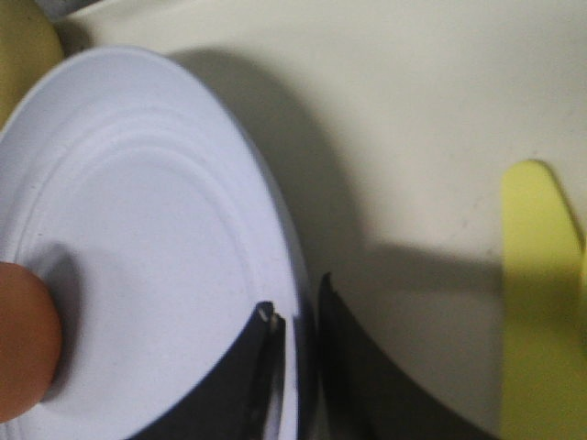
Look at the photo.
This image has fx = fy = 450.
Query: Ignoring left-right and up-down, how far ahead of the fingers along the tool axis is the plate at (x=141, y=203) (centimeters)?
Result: 7.5 centimeters.
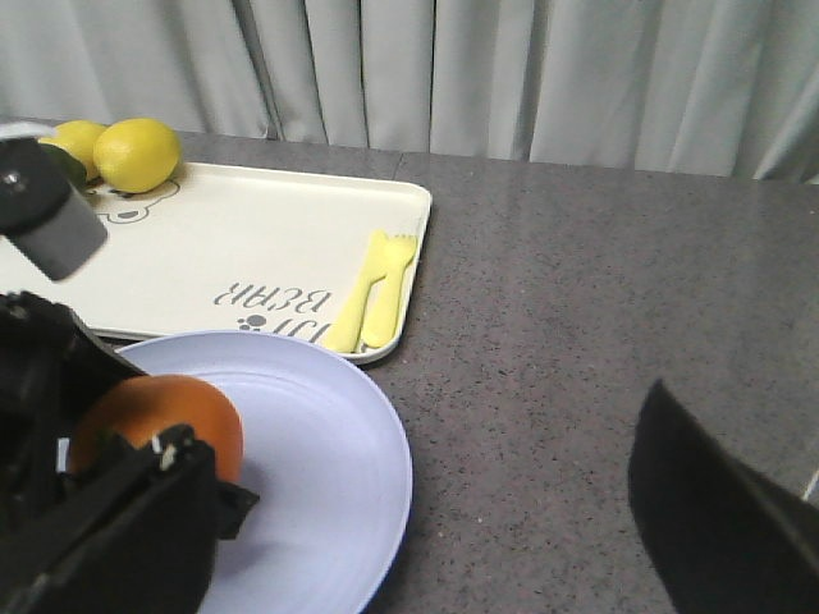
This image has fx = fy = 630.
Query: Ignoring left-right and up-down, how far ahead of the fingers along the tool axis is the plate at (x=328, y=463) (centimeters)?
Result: 19.4 centimeters.
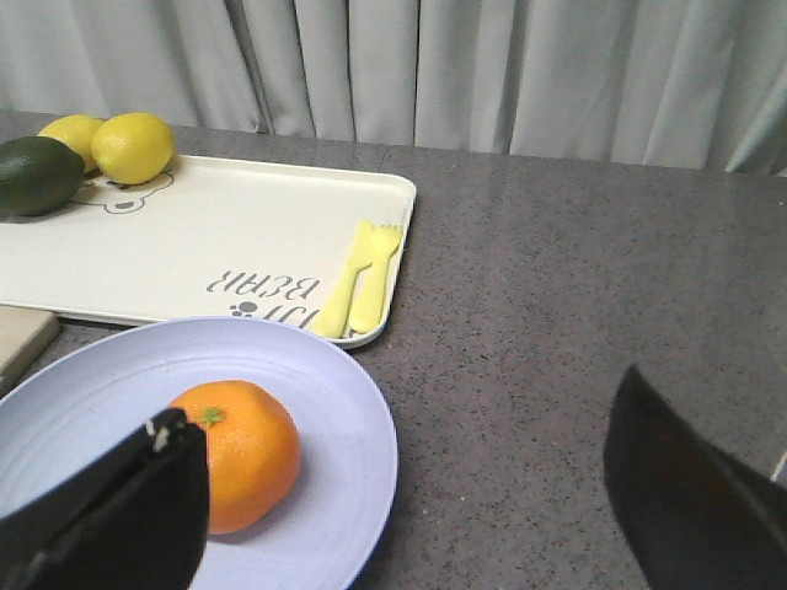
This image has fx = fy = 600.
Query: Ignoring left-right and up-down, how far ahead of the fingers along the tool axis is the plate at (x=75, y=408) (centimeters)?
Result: 21.2 centimeters.
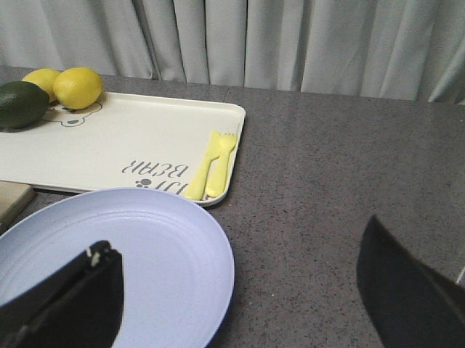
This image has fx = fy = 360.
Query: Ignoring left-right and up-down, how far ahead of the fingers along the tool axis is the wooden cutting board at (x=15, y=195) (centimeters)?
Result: 27.2 centimeters.
